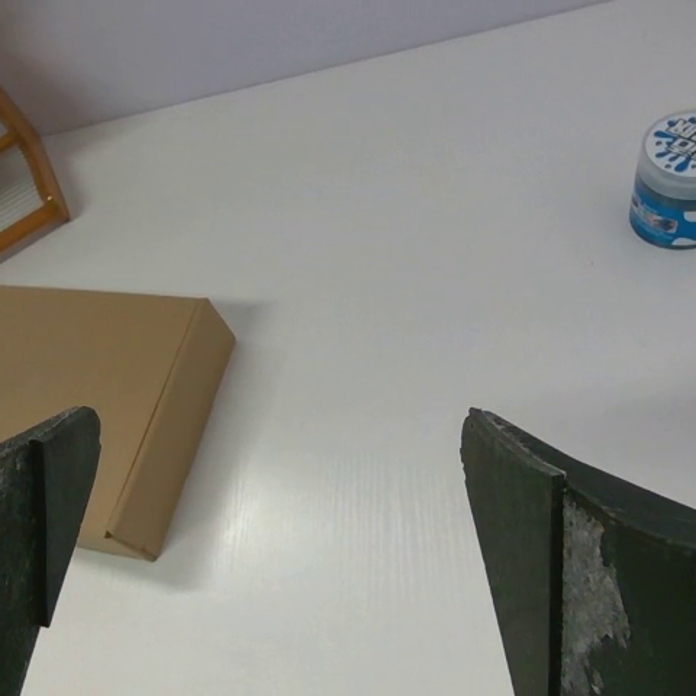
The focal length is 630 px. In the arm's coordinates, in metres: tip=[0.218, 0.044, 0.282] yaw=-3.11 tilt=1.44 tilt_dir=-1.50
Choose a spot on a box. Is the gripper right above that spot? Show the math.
Box: pixel (32, 351)
Spot straight below the gripper: (425, 616)
Error right in the image ≈ -0.280 m
Error up in the image ≈ 0.197 m
Image right, in the arm's axes = (cos(yaw), sin(yaw)) = (cos(-3.11), sin(-3.11)) = (-1.000, -0.032)
Image up, in the arm's axes = (-sin(yaw), cos(yaw)) = (0.032, -1.000)
Move = error right · image right + error up · image up = -0.280 · (-1.000, -0.032) + 0.197 · (0.032, -1.000) = (0.286, -0.188) m
Target = tip + move = (0.218, 0.044) + (0.286, -0.188) = (0.504, -0.144) m
Length of the move = √(0.286² + (-0.188)²) = 0.342 m
Lined up (within 0.02 m)? 0.342 ≥ 0.02, so no
